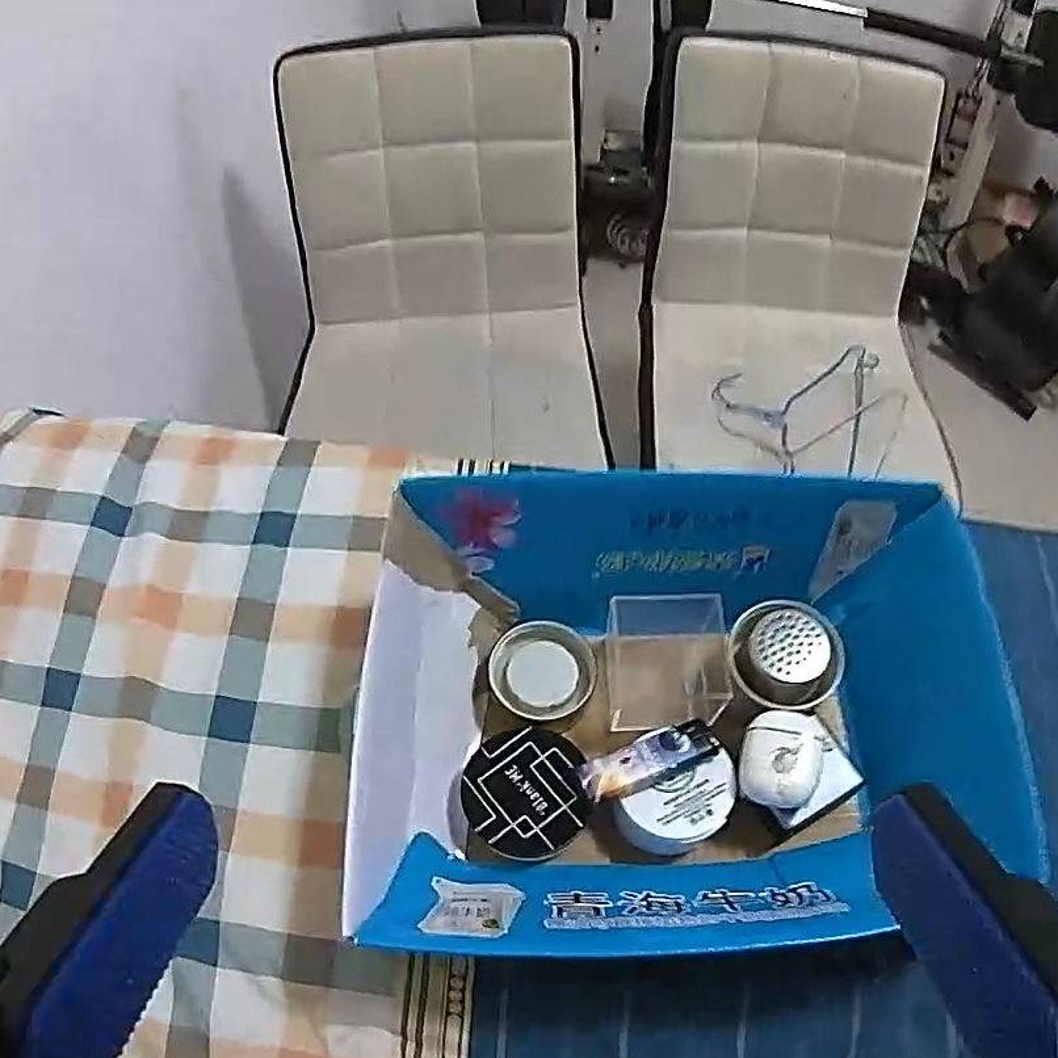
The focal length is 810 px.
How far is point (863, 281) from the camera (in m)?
1.072
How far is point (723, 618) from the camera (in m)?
0.458
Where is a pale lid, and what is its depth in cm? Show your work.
Position in the image: (534, 667)
Endpoints: (492, 646), (591, 696)
Apparent size = sqrt((591 - 492)^2 + (696 - 646)^2) = 111 px
Real size ≈ 6.5 cm
Depth = focal length * real size / apparent size = 810 * 6.5 / 111 = 47.4 cm
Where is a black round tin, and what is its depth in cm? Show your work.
Position in the image: (520, 796)
Endpoints: (514, 729), (536, 860)
Apparent size = sqrt((536 - 514)^2 + (860 - 729)^2) = 133 px
Real size ≈ 7.3 cm
Depth = focal length * real size / apparent size = 810 * 7.3 / 133 = 44.5 cm
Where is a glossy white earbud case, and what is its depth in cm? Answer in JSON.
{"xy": [782, 756], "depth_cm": 40.1}
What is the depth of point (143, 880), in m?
0.087
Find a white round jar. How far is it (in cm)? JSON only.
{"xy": [672, 810], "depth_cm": 40.6}
